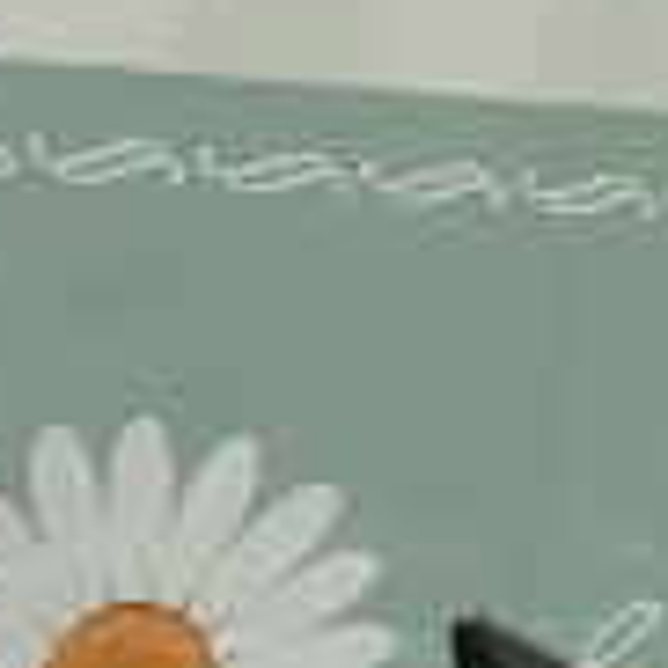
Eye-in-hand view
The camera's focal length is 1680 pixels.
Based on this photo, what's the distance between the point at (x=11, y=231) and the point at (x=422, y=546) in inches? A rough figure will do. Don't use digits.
Five inches

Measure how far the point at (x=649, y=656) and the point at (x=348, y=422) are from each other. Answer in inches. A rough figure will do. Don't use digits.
Four inches

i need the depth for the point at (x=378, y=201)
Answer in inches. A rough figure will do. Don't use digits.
Fourteen inches

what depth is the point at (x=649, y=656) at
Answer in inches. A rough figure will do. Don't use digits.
Sixteen inches

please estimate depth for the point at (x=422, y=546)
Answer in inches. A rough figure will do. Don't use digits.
Fifteen inches

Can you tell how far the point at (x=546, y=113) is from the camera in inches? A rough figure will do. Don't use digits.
Fifteen inches

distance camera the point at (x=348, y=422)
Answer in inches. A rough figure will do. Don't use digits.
Fifteen inches

